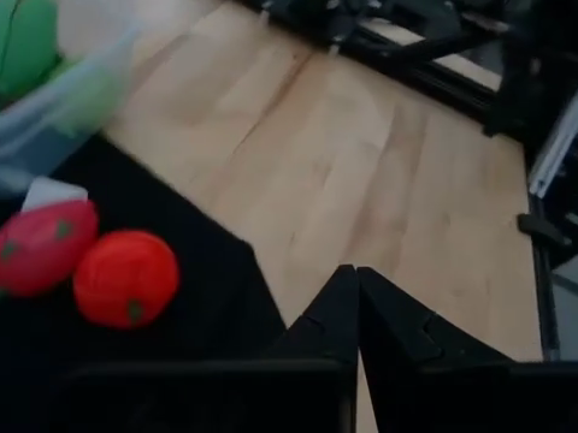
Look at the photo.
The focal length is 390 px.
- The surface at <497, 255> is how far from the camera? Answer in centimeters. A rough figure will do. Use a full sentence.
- Measured from the camera, the surface at <497, 255> is 40 cm away.
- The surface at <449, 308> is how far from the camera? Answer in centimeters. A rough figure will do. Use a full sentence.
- Measured from the camera, the surface at <449, 308> is 34 cm away.
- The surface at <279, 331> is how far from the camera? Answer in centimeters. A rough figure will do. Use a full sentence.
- Measured from the camera, the surface at <279, 331> is 28 cm away.
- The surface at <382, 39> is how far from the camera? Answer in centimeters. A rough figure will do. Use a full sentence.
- Measured from the camera, the surface at <382, 39> is 59 cm away.
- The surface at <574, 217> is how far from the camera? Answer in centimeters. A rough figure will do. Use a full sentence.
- Measured from the camera, the surface at <574, 217> is 58 cm away.
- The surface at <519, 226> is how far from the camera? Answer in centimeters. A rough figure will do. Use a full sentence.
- Measured from the camera, the surface at <519, 226> is 43 cm away.
